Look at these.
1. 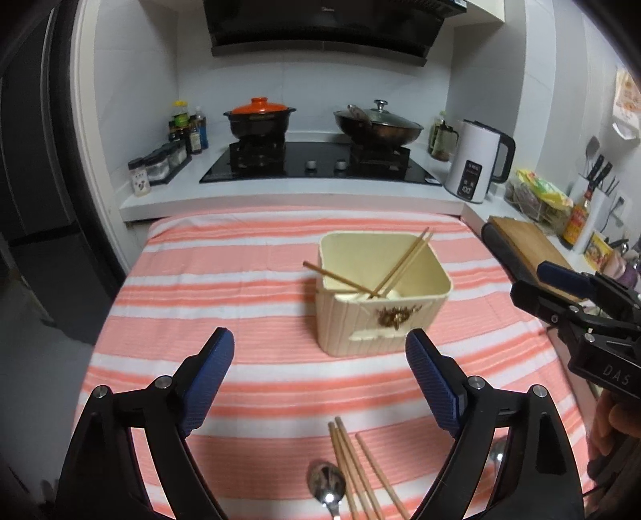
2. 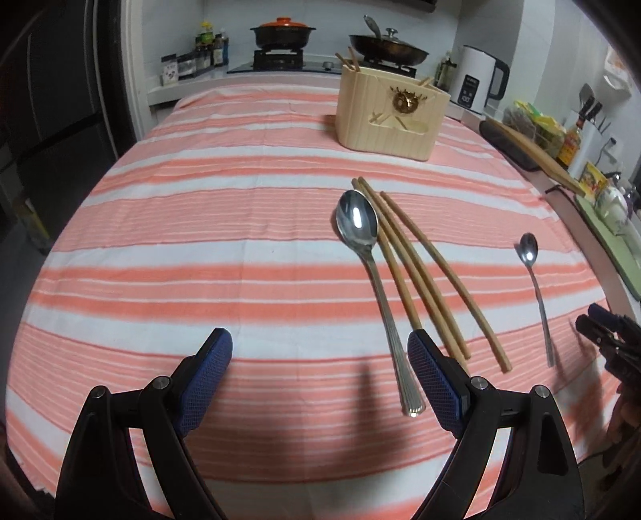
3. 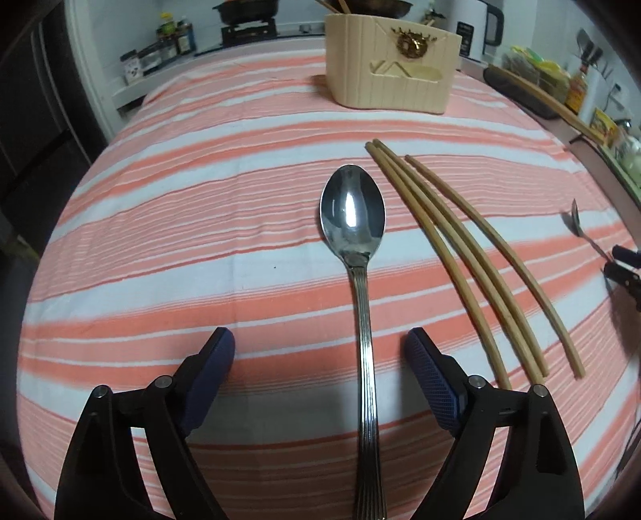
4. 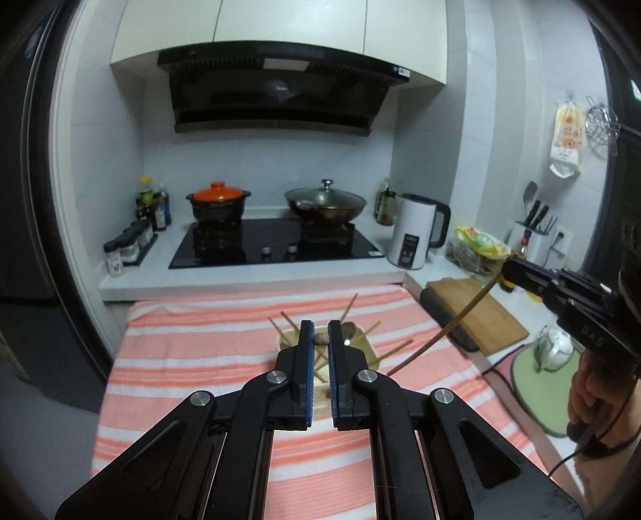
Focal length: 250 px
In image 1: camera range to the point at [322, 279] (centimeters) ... 28.7
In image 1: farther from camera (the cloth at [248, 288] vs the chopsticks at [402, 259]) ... cloth
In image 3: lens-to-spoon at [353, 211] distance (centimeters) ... 14.1
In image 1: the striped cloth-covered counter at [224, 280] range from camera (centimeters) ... 43.2
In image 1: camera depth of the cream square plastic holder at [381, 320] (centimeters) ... 27.8
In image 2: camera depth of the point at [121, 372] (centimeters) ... 12.4
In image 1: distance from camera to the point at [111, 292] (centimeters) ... 66.6
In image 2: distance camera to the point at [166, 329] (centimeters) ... 15.3
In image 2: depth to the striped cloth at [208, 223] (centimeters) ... 22.3
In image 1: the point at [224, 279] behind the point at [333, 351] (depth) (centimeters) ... 10.8
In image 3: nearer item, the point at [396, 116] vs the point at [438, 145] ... point at [438, 145]
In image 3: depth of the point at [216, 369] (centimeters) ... 9.0
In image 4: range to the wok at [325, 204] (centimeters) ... 86.7
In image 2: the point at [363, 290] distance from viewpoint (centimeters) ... 19.3
